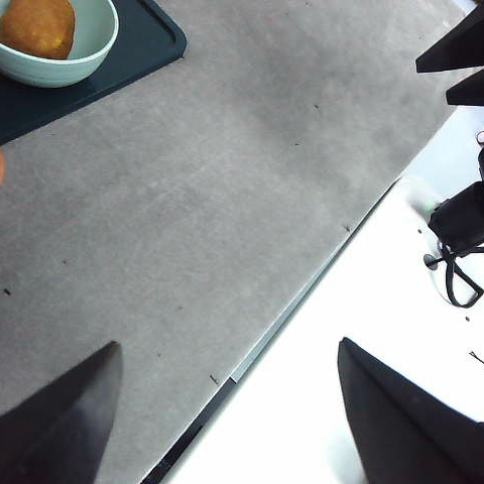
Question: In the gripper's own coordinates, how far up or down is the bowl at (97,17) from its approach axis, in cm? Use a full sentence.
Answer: The gripper's vertical error to the bowl at (97,17), expressed in its own frame, is 11.4 cm up.

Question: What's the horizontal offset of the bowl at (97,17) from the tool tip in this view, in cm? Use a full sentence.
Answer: The lateral offset of the bowl at (97,17) from the gripper fingertips is 11.6 cm left.

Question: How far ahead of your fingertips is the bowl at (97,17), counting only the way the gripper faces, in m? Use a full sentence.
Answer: Only counting the approach direction, the bowl at (97,17) is forward of the fingertip plane by 0.333 m.

